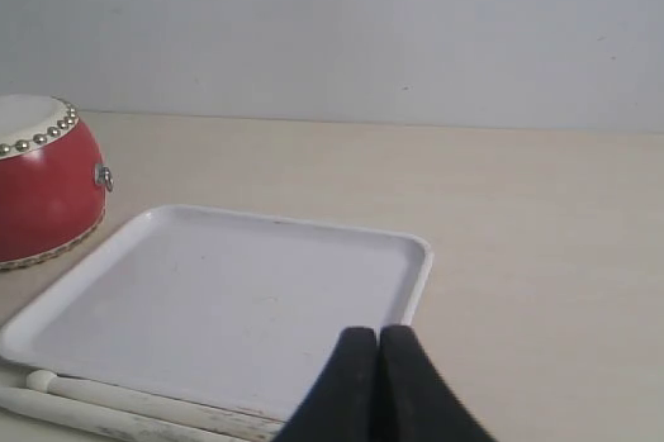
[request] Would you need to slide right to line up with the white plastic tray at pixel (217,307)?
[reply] No
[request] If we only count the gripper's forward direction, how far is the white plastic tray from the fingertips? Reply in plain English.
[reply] Looking down the gripper's axis, the fingertips are behind the white plastic tray by 0.278m.
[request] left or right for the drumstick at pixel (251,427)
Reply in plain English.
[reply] Measured against the claw, the drumstick at pixel (251,427) lies left.
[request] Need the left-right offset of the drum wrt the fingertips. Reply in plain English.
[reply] The lateral move that lines the hand up with the drum is 0.240m left.
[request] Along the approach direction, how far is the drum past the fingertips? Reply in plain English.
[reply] The axial distance from the jaws to the drum is 0.335m.
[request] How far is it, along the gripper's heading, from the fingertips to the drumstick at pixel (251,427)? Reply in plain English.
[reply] Along the gripper's pointing direction, the drumstick at pixel (251,427) lies ahead of the fingertips by 0.175m.
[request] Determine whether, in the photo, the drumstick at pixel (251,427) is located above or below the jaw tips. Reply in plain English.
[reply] In the photo, the drumstick at pixel (251,427) is below the jaw tips.
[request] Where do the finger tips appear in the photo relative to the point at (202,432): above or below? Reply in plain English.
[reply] The finger tips appear above the point at (202,432) in the photo.
